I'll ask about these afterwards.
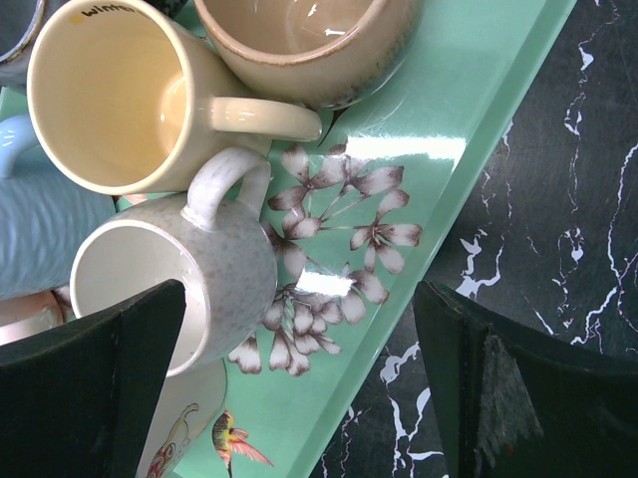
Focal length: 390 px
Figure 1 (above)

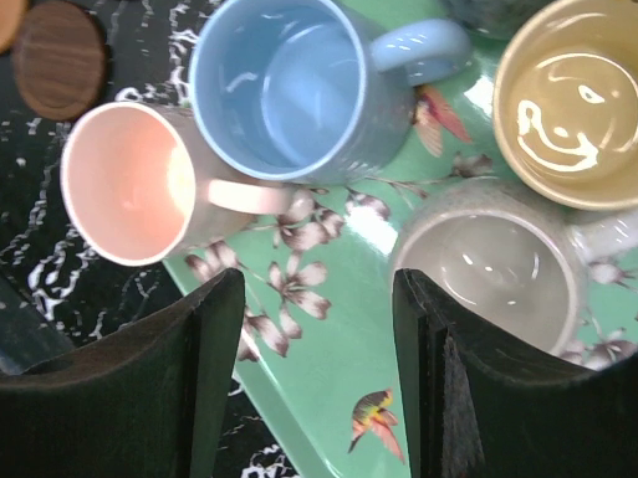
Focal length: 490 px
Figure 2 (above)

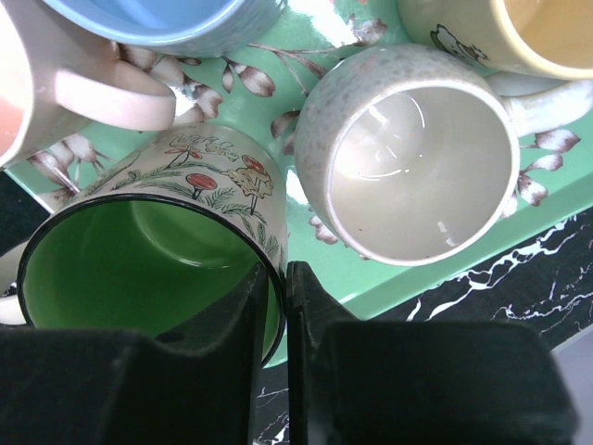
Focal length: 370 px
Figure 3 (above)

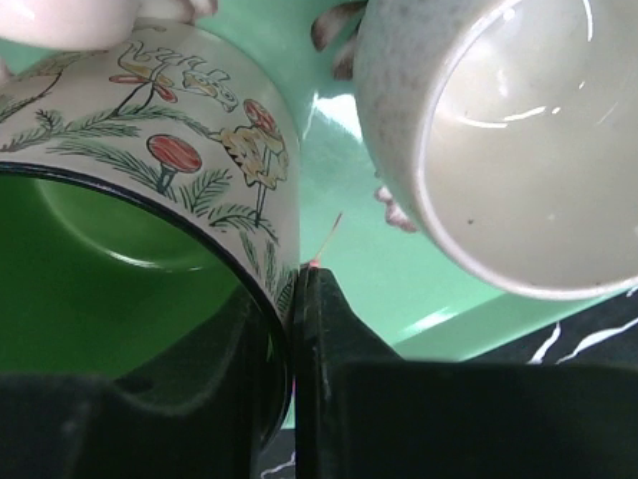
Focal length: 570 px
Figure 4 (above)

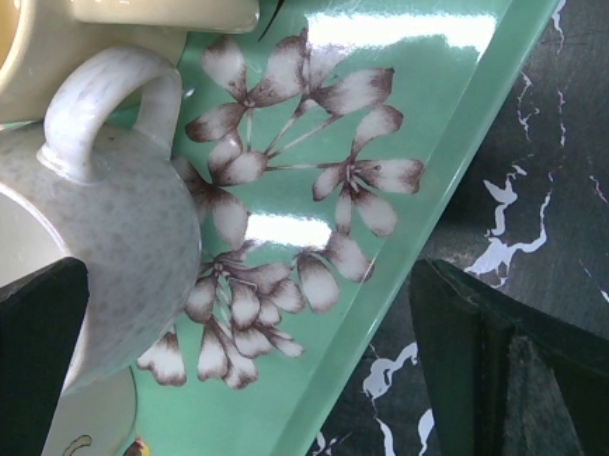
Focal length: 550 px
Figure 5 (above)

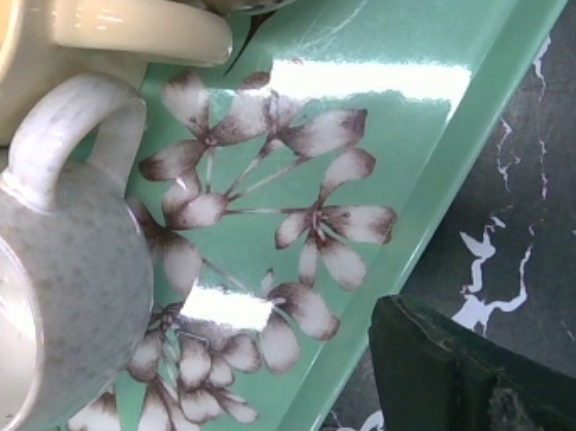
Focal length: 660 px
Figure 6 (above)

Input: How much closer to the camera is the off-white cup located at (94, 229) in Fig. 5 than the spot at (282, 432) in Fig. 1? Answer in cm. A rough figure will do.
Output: 12 cm
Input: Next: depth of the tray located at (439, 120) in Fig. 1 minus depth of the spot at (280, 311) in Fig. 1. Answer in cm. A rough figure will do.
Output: -4 cm
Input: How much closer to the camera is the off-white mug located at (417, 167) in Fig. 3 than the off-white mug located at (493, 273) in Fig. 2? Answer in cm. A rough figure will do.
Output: 7 cm
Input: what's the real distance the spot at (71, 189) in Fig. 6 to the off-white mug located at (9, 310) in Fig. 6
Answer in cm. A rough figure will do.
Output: 8 cm
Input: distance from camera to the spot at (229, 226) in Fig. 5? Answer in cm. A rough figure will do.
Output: 23 cm
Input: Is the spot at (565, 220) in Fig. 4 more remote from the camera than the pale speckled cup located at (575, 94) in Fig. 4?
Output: no
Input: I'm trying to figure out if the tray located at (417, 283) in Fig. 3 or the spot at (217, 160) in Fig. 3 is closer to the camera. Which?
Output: the spot at (217, 160) in Fig. 3
